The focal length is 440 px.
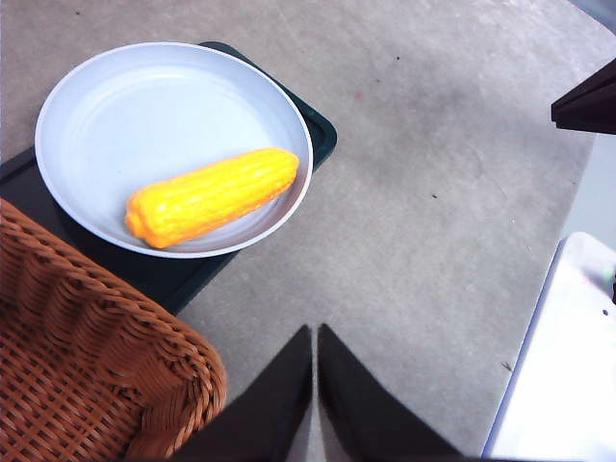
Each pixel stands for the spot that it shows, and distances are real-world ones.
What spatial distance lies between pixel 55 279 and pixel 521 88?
1.846ft

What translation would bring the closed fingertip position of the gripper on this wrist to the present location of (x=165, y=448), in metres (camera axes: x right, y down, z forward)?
(-0.076, 0.078, 0.095)

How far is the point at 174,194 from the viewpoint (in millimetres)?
303

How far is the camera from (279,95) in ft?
1.286

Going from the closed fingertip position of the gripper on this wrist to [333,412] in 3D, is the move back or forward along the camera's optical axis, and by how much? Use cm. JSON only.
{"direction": "back", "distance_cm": 3.1}

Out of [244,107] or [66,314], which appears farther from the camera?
[244,107]

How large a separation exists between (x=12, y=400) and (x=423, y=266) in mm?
312

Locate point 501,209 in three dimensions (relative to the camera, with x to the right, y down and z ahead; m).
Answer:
(0.192, -0.023, 0.452)

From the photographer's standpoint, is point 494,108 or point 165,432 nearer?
point 165,432

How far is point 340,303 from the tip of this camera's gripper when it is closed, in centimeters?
23.0

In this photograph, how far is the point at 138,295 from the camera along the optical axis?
246 millimetres

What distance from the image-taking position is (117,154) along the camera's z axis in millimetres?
351

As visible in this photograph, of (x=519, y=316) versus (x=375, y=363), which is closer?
(x=375, y=363)

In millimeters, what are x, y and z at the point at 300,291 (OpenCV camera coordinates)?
(-12, 47, 346)

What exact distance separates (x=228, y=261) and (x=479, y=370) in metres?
0.221

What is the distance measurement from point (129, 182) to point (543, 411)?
37.6 cm

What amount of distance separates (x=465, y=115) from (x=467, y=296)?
0.231 meters

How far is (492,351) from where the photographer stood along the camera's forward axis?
369mm

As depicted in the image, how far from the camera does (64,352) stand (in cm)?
27.2

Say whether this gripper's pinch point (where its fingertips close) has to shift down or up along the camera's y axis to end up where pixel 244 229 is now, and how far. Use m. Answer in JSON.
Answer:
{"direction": "up", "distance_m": 0.031}

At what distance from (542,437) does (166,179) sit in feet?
1.142

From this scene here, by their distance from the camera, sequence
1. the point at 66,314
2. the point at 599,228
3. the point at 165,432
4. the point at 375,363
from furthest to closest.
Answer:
the point at 599,228
the point at 375,363
the point at 66,314
the point at 165,432

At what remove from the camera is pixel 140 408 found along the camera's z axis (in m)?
0.268

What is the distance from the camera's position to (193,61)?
39.3 cm

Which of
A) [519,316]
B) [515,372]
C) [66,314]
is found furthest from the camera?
[519,316]

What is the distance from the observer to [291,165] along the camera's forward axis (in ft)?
1.169

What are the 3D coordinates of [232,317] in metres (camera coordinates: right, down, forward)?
(-0.061, 0.063, 0.321)
